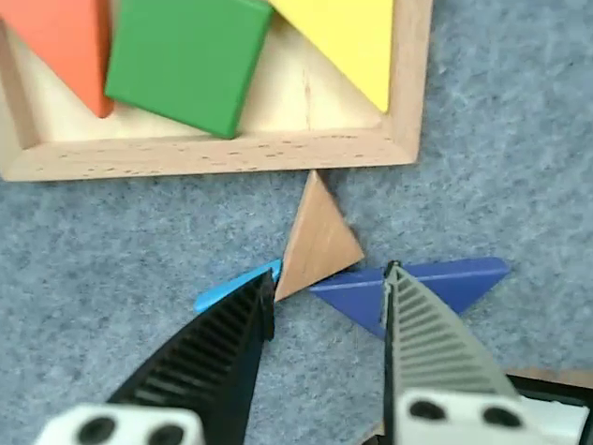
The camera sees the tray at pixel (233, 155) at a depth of 120 mm.
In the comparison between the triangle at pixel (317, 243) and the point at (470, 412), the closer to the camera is the point at (470, 412).
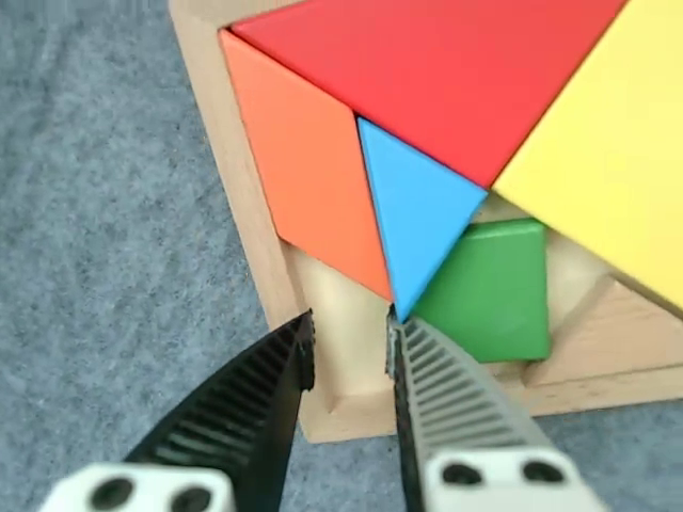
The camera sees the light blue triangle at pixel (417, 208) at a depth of 110 mm.
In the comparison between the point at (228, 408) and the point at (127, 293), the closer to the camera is the point at (228, 408).
